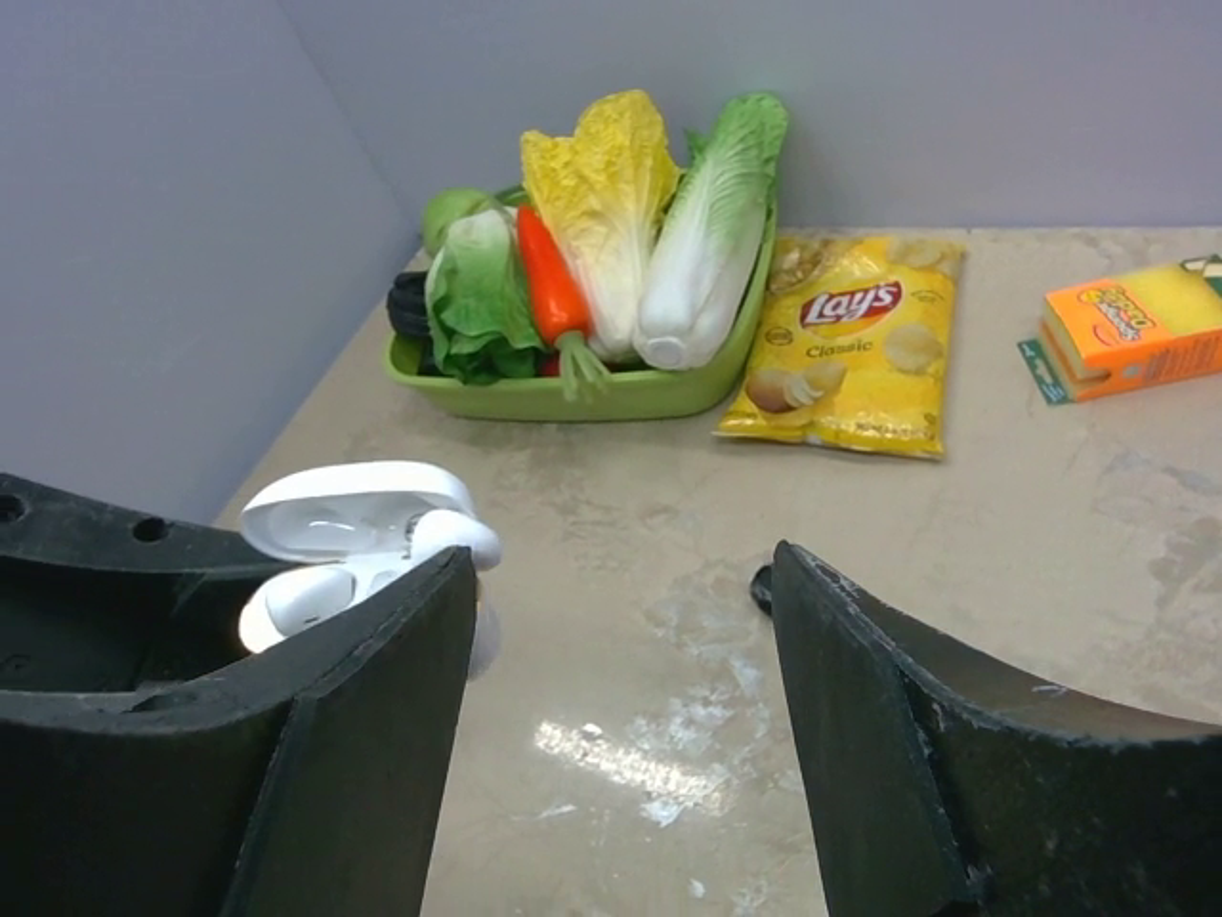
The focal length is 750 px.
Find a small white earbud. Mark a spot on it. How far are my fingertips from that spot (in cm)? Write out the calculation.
Where the fingertips would meet: at (618, 560), depth ≈ 14.9 cm
Small white earbud: at (440, 530), depth ≈ 15.3 cm
Forward = object depth − fingertip depth = 15.3 − 14.9 = 0.4 cm
Right of the fingertips ≈ -3.6 cm
Down from the fingertips ≈ -0.6 cm
Total distance = √(forward² + right² + down²) = √(0.4² + (-3.6)² + (-0.6)²) = 3.7 cm
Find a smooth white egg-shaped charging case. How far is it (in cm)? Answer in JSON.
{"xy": [363, 524], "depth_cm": 16.5}
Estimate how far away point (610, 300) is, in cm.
58.9
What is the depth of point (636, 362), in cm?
61.1
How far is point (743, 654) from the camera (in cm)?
50.5
